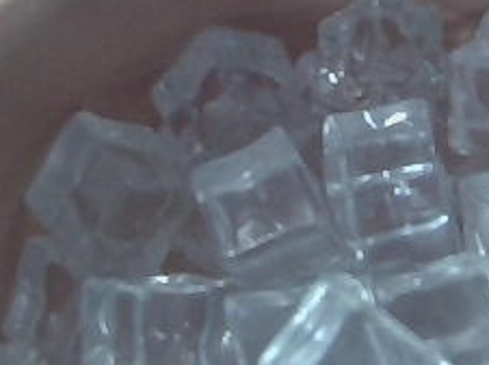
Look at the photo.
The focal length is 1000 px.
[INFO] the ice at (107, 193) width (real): 3 centimeters
